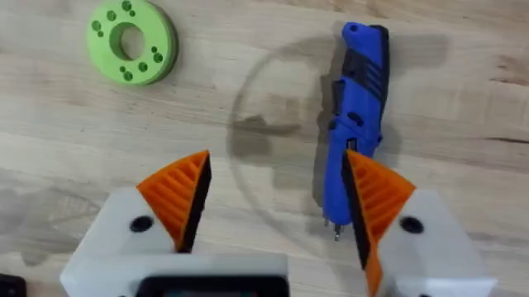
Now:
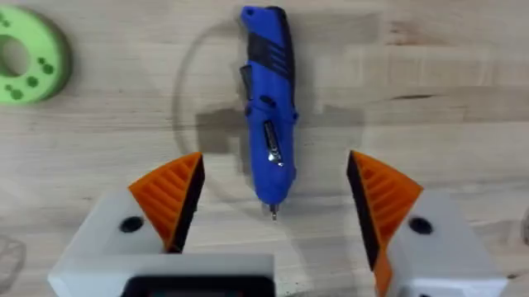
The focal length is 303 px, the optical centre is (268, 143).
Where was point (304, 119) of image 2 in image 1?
[388, 143]
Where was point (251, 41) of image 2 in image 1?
[348, 57]
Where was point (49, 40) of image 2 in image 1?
[164, 32]
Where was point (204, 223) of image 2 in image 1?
[263, 228]
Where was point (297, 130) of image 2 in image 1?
[379, 154]
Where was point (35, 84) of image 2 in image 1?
[144, 69]
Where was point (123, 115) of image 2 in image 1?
[211, 110]
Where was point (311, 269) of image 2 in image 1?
out of view
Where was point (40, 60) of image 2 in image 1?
[152, 49]
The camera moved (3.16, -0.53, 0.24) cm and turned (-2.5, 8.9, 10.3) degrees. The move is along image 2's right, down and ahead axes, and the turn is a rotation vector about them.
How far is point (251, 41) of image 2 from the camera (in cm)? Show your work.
Match in image 1: (348, 57)
Lens distortion: small
Corrected for the turn = (348, 57) rotated by (2.5, -8.9, -10.3) degrees = (283, 36)
Shift in x = 283 - 251 = 32 px
Pixels from centre = 283 - 268 = 15 px
Depth = (focal length * move right - pixels from centre * move ahead) / shift = (303 * 3.16 - 15 * 0.24) / 32 = (957.48 - 3.6) / 32 = 953.88 / 32 = 29.8 cm
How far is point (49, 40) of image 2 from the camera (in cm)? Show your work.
Match in image 1: (164, 32)
Lens distortion: small
Corrected for the turn = (164, 32) rotated by (2.5, -8.9, -10.3) degrees = (84, 35)
Shift in x = 84 - 49 = 35 px
Pixels from centre = 84 - 268 = -184 px
Depth = (focal length * move right - pixels from centre * move ahead) / shift = (303 * 3.16 - (-184) * 0.24) / 35 = (957.48 - (-44.16)) / 35 = 1001.64 / 35 = 28.6 cm
